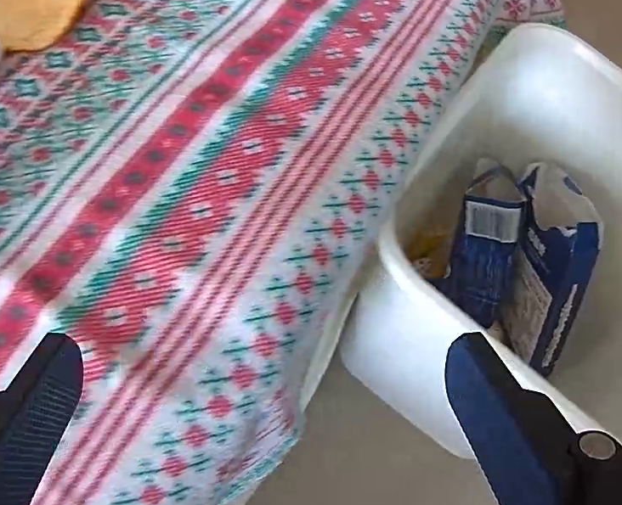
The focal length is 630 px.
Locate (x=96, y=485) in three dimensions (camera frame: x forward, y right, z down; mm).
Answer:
(129, -59, 67)

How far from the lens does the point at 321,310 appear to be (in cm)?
16.8

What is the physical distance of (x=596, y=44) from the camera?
2.313 feet

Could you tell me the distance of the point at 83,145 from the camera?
0.567 ft

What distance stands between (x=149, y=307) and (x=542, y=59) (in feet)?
0.985

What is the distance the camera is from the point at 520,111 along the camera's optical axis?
1.172 ft

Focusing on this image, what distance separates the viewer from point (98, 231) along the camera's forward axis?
160 mm

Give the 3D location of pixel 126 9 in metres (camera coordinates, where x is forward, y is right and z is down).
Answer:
(0.202, -0.080, -0.106)

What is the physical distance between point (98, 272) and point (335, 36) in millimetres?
133

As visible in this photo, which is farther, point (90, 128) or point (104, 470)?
point (90, 128)

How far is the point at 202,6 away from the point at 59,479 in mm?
193

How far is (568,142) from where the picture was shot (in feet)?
1.168

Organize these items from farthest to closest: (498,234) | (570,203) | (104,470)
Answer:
(498,234) > (570,203) > (104,470)

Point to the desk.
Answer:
(199, 69)

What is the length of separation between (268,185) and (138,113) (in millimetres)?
58

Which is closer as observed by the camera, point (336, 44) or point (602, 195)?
point (336, 44)

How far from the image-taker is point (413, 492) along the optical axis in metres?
0.429

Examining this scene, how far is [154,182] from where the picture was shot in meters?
0.169
